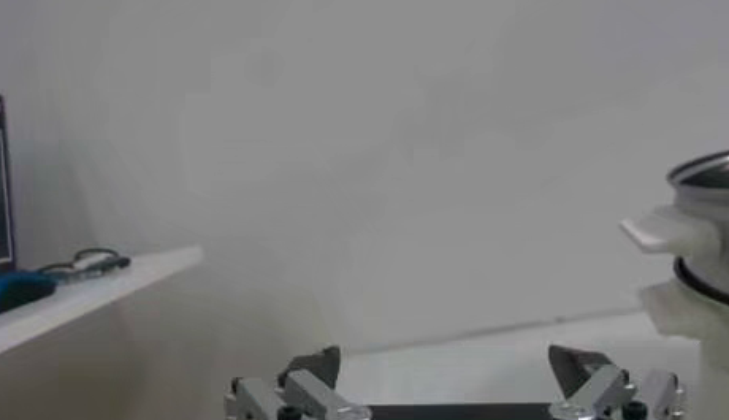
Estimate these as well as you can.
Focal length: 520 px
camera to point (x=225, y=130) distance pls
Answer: 763 mm or so.
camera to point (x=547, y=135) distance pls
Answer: 663 mm or so.
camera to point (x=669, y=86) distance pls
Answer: 620 mm or so.
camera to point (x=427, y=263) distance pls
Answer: 725 mm or so.
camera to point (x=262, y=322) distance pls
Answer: 795 mm or so.
